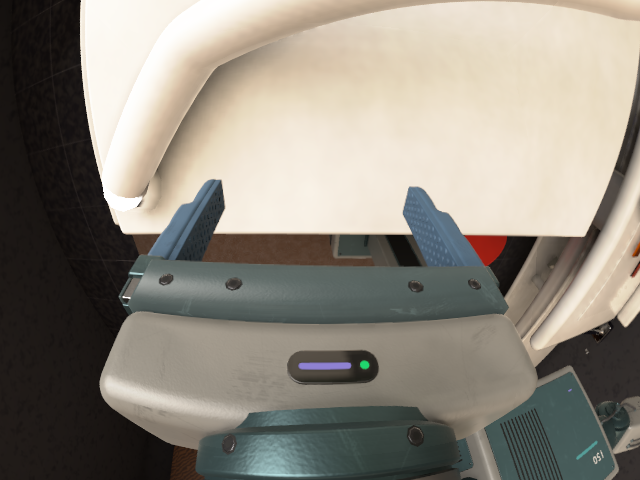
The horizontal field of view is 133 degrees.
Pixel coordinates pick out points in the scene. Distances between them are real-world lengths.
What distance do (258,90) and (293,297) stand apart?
0.933 ft

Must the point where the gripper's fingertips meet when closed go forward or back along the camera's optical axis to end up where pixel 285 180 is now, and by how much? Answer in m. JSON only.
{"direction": "forward", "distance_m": 0.184}

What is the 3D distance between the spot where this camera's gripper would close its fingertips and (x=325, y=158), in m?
0.187

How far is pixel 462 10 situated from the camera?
0.221 meters

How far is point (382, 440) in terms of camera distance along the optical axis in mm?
35

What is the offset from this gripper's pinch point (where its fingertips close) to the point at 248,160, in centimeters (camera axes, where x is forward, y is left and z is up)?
(16.3, 8.6, 7.2)

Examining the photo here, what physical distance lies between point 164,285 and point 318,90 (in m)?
0.285

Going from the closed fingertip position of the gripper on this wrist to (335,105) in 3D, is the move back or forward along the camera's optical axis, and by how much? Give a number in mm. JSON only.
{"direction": "forward", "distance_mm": 133}

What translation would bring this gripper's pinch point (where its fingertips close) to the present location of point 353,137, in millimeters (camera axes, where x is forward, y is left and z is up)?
(157, -43, 98)

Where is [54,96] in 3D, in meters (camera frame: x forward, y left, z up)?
(0.816, 1.389, 0.751)

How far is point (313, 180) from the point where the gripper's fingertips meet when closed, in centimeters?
19.4

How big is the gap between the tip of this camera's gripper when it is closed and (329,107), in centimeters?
18.5

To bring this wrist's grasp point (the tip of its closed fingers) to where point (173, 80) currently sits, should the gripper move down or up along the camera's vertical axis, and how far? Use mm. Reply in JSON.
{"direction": "up", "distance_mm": 119}

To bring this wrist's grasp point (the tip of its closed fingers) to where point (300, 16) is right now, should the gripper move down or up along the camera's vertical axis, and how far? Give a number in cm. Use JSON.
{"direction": "up", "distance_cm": 13.8}

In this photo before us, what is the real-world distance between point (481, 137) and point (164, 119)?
39.4cm

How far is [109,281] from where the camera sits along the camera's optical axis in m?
1.550

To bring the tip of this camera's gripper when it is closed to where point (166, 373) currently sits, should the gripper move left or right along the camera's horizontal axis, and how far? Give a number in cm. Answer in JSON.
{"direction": "left", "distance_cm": 3.0}

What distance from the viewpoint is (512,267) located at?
69.80 inches

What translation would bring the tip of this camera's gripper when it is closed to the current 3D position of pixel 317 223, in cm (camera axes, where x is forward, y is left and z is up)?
(22.5, 0.1, -0.3)

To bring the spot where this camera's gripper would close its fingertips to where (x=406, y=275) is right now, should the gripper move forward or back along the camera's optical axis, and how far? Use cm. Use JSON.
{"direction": "back", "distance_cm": 8.4}
